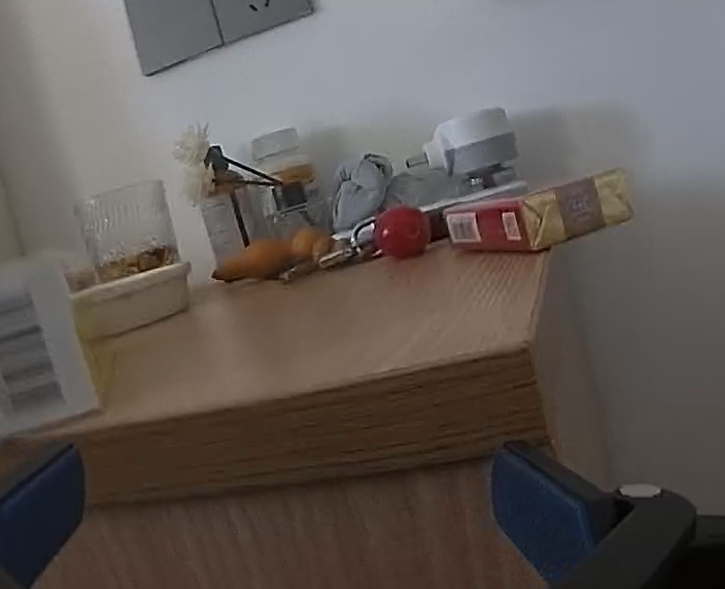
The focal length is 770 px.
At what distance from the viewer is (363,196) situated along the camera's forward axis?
555mm

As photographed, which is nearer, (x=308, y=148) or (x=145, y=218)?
(x=145, y=218)

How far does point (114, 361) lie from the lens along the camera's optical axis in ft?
1.10

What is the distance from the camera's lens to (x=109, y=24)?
671mm

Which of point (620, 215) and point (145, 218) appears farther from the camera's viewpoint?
point (145, 218)

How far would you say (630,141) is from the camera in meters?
0.58

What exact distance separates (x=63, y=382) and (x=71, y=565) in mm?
65

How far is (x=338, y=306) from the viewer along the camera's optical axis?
0.30 meters

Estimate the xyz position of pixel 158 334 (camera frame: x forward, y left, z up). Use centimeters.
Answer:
(40.2, 11.0, -2.2)

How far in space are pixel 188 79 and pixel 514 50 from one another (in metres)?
0.29

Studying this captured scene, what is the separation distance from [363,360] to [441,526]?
0.155 feet

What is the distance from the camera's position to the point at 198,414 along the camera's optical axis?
193mm

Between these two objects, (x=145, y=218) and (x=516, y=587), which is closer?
(x=516, y=587)

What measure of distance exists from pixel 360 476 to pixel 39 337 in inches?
4.09

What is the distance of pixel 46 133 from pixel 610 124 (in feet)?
1.74

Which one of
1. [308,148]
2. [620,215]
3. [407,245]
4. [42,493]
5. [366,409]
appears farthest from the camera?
[308,148]

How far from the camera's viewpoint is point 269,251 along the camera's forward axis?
536 millimetres

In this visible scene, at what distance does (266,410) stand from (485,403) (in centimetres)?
5.4

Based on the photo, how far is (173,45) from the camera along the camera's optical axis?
659 mm

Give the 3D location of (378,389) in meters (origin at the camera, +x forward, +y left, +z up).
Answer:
(0.178, -0.004, -0.022)

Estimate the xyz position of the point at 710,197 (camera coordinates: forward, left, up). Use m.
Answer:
(0.578, -0.286, 0.077)

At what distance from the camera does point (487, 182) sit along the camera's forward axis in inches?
22.63

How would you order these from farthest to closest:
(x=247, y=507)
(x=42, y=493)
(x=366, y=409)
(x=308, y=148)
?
(x=308, y=148)
(x=247, y=507)
(x=366, y=409)
(x=42, y=493)
